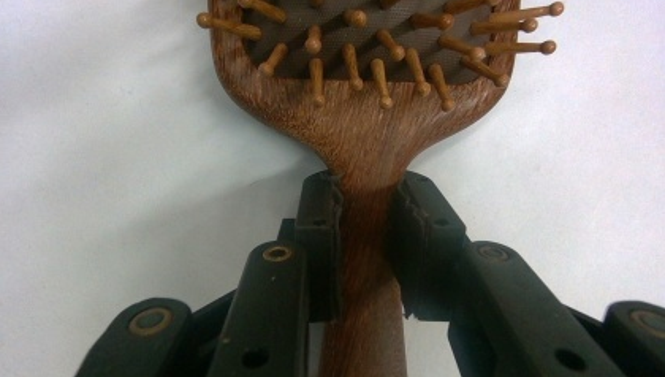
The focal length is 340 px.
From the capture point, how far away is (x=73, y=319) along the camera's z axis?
0.103 metres

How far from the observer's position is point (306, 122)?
0.257ft

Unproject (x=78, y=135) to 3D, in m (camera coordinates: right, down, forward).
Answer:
(-0.073, -0.015, 0.098)

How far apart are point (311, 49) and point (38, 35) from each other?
8.4cm

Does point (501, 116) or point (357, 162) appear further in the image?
point (501, 116)

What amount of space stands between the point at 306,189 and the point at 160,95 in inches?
2.10

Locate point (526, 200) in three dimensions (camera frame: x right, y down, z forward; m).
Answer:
(0.064, 0.004, 0.113)

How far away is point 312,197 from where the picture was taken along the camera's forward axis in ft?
0.260

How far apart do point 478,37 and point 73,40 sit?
4.21 inches

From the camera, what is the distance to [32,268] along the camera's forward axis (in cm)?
10.0

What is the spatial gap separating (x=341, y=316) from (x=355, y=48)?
0.062 metres

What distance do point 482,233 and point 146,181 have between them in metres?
0.106

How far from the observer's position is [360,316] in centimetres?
8.3

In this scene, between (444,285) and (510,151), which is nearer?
(444,285)

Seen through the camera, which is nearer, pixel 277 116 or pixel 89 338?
pixel 277 116

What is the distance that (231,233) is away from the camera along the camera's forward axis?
0.105 meters

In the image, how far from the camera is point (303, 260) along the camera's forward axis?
2.59 inches

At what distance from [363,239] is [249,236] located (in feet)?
0.131

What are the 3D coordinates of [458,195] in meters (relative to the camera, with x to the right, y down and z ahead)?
(0.041, 0.002, 0.111)

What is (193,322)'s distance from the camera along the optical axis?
6.2 cm

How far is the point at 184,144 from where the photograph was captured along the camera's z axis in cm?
10.1
